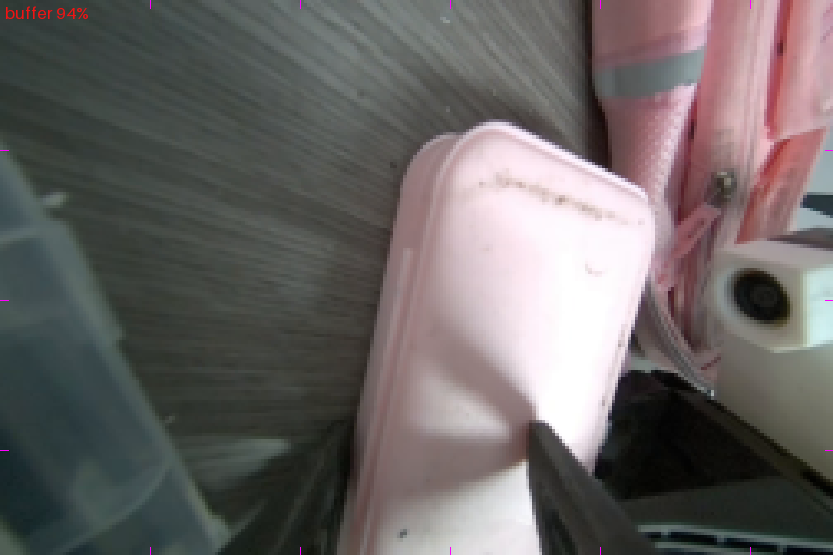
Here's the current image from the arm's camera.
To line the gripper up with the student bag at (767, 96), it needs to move 151 mm to the right.
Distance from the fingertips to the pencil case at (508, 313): 46 mm.
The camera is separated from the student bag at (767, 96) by 138 mm.
